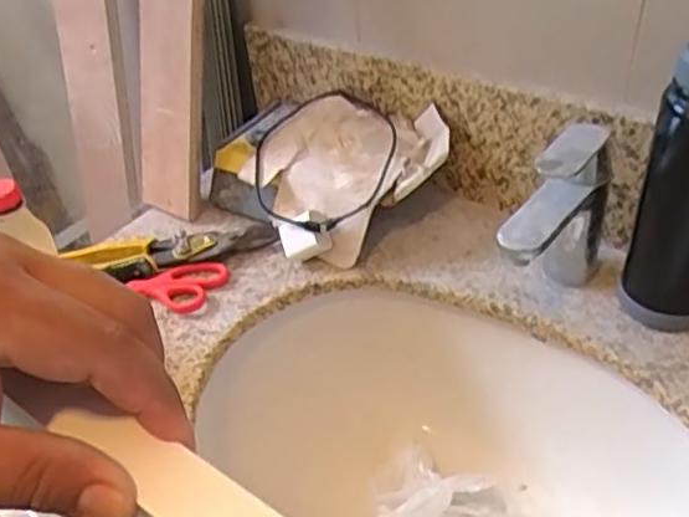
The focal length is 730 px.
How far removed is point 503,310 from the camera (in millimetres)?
697

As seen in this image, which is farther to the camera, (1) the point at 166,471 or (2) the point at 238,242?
(2) the point at 238,242

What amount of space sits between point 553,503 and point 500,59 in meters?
0.463

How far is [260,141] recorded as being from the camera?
0.826m

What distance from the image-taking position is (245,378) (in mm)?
759

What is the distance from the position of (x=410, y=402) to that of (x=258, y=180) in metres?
0.284

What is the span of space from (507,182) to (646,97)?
0.555ft

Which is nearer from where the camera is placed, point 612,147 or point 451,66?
point 612,147

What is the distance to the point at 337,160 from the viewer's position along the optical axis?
78.3cm

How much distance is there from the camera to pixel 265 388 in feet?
2.500

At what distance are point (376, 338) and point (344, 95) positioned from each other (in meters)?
0.279

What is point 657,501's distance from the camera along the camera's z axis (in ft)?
2.250

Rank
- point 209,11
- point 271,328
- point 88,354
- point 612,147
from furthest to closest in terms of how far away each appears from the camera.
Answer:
point 209,11 > point 271,328 > point 612,147 > point 88,354

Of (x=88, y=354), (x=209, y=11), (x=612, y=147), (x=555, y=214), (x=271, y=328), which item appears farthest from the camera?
(x=209, y=11)

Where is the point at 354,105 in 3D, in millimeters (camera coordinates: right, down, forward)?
(11, -173, 820)

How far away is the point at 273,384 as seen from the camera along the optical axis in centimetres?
76.2

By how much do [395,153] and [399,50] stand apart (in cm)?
16.0

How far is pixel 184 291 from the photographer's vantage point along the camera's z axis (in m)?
0.741

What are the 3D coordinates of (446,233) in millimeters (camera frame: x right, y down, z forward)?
(111, -28, 793)

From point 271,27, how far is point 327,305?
0.374 meters

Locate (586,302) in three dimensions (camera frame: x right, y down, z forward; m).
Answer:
(0.229, 0.042, 0.692)

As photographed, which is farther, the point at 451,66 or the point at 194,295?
the point at 451,66

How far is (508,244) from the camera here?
584 mm
